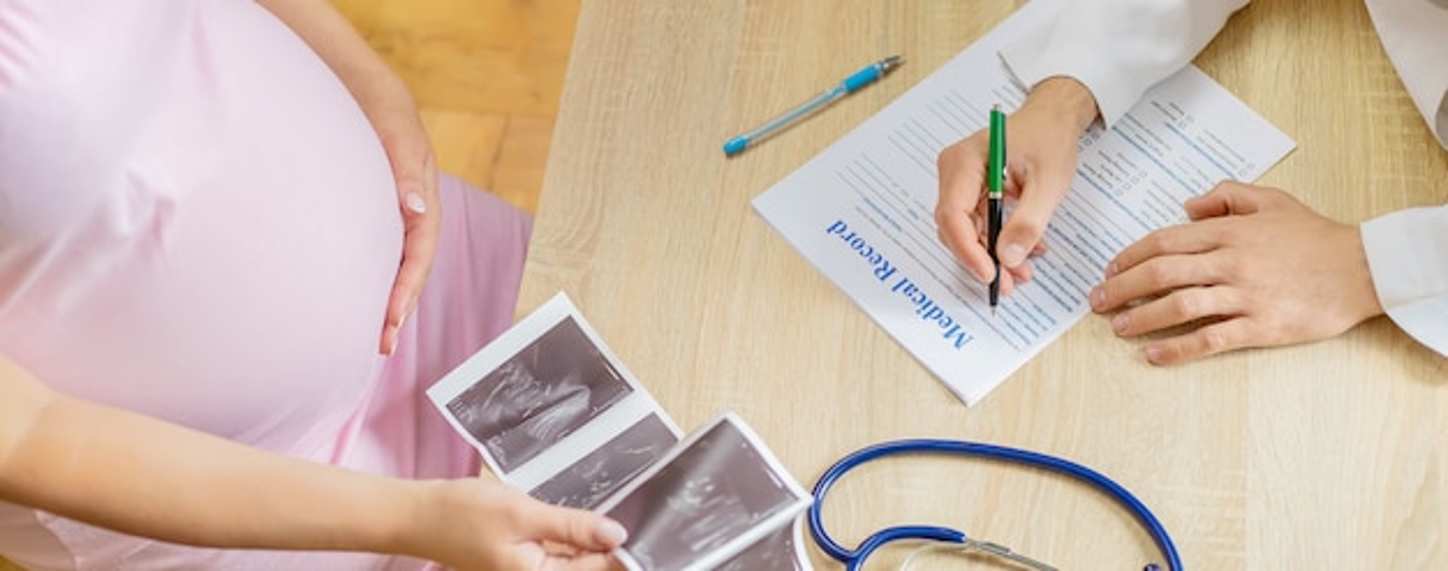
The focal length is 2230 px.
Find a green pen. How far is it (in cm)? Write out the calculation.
Position in the image: (995, 195)
Opposite edges: (993, 313), (998, 105)
Size in the image = sqrt((998 - 993)**2 + (313 - 105)**2) = 208 px
Actual size ~ 13.2 cm
Depth = focal length * actual size / size in the image = 2230 * 13.2 / 208 = 141.5 cm
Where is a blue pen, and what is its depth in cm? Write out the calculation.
Position in the image: (813, 105)
Opposite edges: (725, 153), (903, 58)
Size in the image = sqrt((903 - 725)**2 + (153 - 58)**2) = 202 px
Actual size ~ 13.5 cm
Depth = focal length * actual size / size in the image = 2230 * 13.5 / 202 = 149.0 cm
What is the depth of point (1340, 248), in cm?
139.1
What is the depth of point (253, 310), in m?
1.385
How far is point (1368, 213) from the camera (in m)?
1.419
